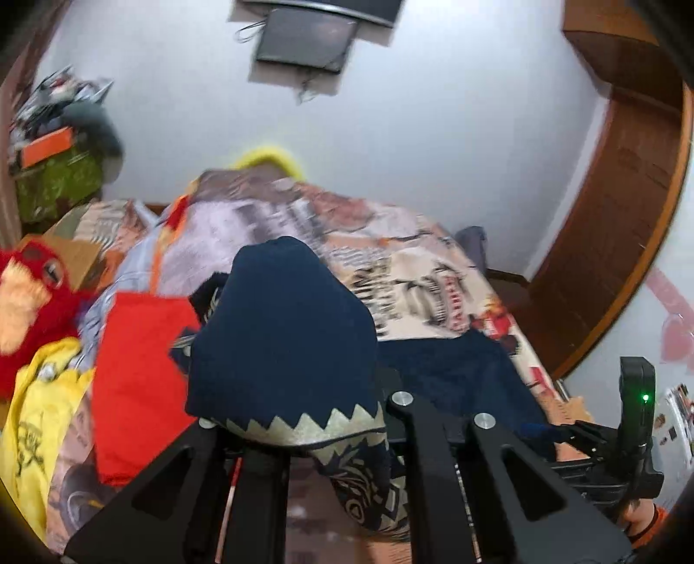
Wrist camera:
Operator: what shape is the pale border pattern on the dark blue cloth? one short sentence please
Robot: it's a zigzag row of pointed triangles.
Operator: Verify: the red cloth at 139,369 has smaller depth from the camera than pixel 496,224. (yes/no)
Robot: yes
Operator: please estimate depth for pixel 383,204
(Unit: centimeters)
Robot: 67.8
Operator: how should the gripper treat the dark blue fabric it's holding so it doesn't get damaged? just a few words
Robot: grip gently, don't yank it
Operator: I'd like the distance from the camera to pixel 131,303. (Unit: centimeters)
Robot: 26.9
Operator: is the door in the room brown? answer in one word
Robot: yes
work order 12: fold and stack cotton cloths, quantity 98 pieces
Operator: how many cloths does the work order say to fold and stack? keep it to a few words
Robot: 98 pieces
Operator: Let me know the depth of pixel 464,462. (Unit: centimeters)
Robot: 6.1
